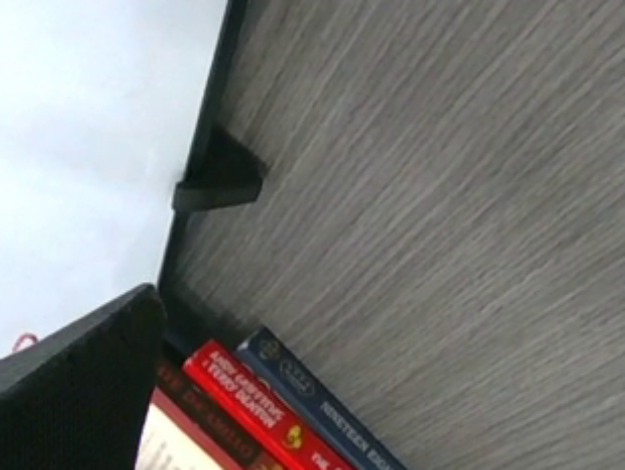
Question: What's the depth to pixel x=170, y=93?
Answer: ~249 mm.

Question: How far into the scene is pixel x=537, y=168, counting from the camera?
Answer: ~219 mm.

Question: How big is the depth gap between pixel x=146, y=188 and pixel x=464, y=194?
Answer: ~43 mm.

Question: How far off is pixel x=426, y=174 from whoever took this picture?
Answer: ~246 mm.

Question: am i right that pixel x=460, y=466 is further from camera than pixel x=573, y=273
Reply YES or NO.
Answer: YES.

